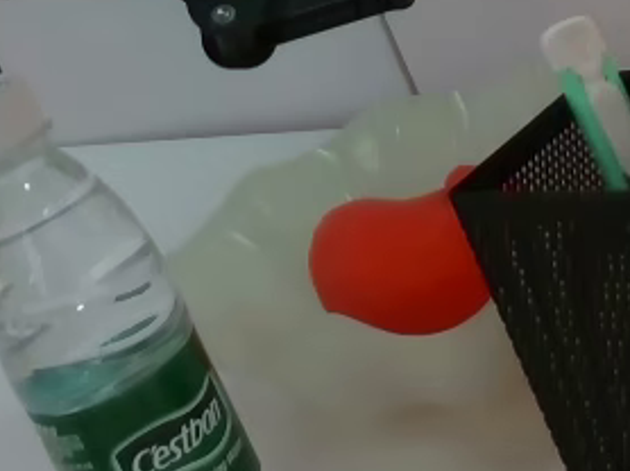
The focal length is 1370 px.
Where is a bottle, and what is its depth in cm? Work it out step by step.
Location: (91, 331)
Opposite edges: (12, 386), (181, 304)
Size in pixels = √((181 − 12)² + (386 − 304)²) = 188 px
True size ≈ 5.7 cm
Distance from the camera = focal length × true size ÷ size in pixels = 1370 × 5.7 ÷ 188 = 41.5 cm
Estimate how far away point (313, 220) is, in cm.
61.3
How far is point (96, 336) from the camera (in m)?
0.409
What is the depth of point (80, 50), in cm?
99.7
